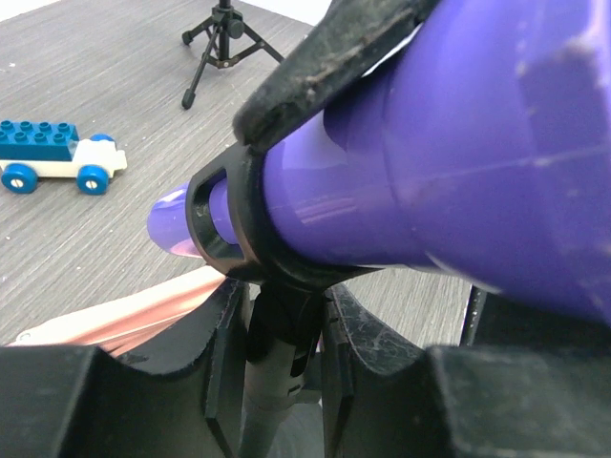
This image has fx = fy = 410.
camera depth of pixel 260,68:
59.2 centimetres
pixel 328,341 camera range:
8.4 centimetres
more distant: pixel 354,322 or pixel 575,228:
pixel 354,322
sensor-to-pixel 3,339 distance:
27.9 centimetres
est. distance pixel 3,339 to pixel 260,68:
46.5 centimetres
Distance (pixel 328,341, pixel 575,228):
5.1 centimetres
